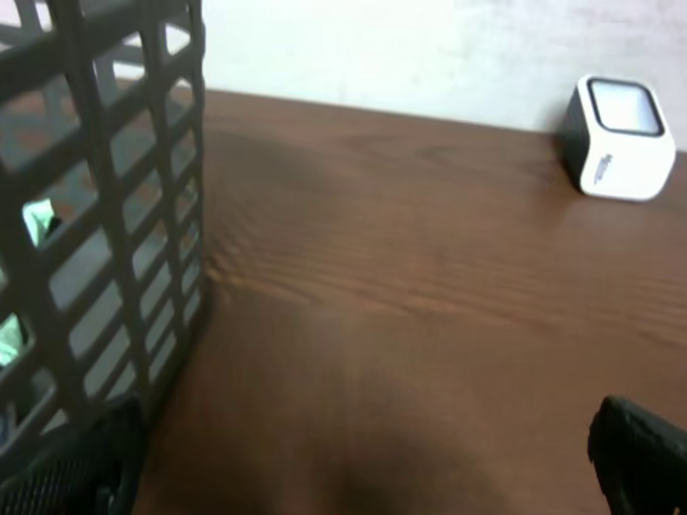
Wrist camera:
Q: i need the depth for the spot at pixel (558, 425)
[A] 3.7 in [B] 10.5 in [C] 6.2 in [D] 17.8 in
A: B
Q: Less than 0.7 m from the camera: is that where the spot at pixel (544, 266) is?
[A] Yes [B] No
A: A
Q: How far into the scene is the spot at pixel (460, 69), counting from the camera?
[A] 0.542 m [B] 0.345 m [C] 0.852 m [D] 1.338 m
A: A
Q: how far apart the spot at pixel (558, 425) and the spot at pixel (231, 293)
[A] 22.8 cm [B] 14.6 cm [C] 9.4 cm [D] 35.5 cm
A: A
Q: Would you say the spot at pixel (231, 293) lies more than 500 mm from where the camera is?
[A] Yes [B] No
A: B
